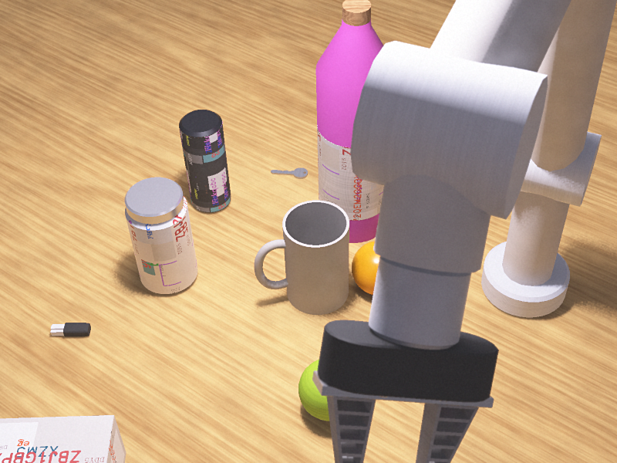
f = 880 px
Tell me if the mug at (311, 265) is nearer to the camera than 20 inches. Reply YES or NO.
NO
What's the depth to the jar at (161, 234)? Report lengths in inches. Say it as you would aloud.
thirty-nine inches
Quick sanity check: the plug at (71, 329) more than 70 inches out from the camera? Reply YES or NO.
NO
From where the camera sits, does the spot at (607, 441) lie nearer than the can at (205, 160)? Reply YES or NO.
YES
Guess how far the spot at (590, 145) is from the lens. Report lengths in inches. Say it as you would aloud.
thirty-four inches
